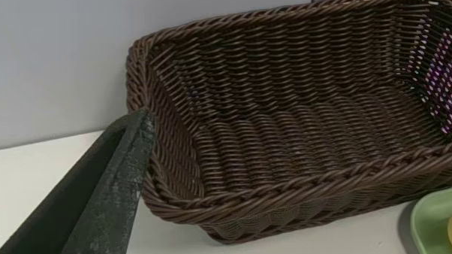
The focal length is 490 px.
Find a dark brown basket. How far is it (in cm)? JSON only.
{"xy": [337, 104], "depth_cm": 48.6}
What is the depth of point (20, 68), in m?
0.42
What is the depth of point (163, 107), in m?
0.40
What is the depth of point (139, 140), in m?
0.11
